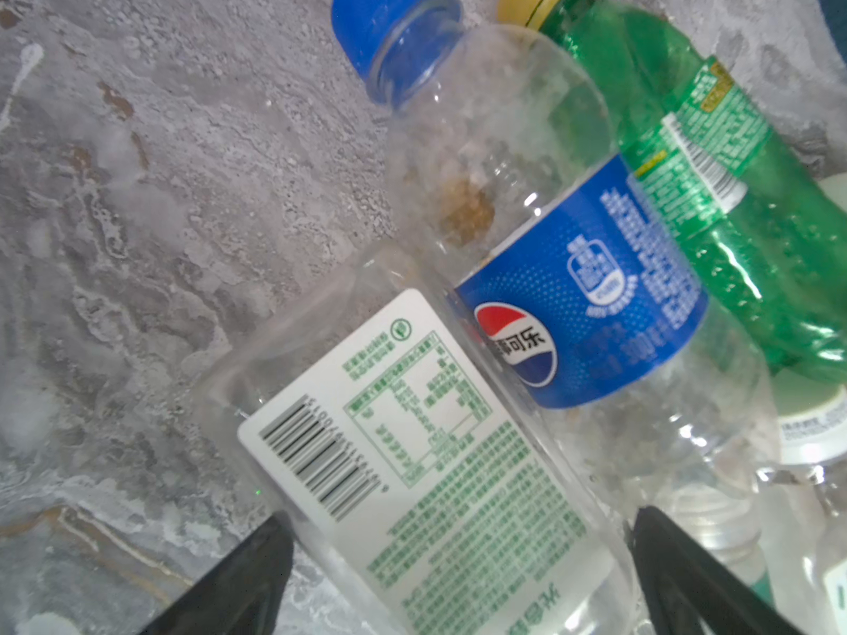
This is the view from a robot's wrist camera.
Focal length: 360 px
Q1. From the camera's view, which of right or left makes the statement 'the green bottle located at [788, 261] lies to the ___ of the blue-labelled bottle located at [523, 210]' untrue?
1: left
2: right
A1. 1: left

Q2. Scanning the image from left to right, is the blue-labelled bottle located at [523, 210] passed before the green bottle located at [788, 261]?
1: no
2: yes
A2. 2: yes

